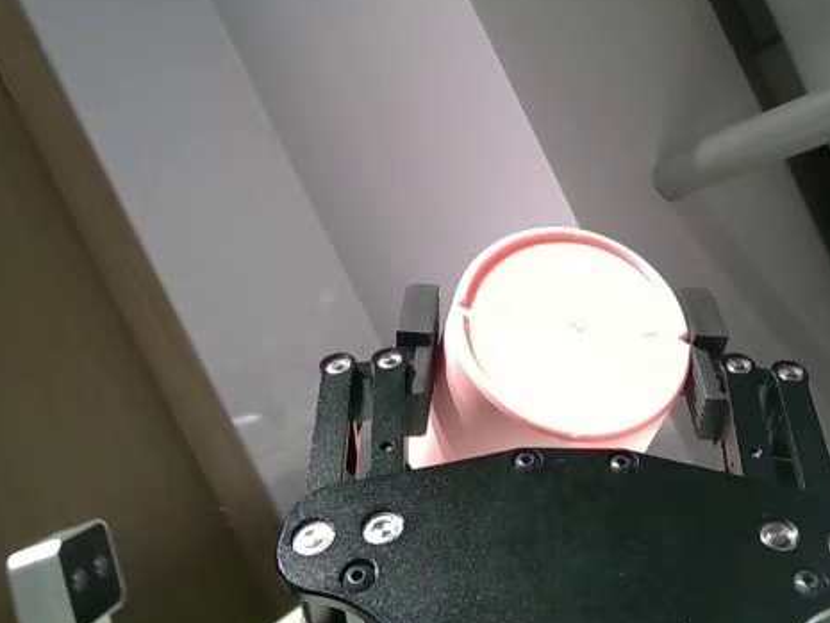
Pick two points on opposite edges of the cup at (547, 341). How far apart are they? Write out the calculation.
Actual span ≈ 5.6 cm
Edge pixels: (442, 349), (689, 332)
Span in pixels = √((689 − 442)² + (349 − 332)²) = 248 px
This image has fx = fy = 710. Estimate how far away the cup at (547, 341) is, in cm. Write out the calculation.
Depth = focal length × actual span / span in pixels = 710 × 5.6 / 248 = 16.0 cm
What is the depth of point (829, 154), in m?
0.876
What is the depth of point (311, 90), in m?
0.945
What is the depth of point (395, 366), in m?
0.149
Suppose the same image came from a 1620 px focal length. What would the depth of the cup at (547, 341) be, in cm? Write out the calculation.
Depth = focal length × actual span / span in pixels = 1620 × 5.6 / 248 = 36.6 cm
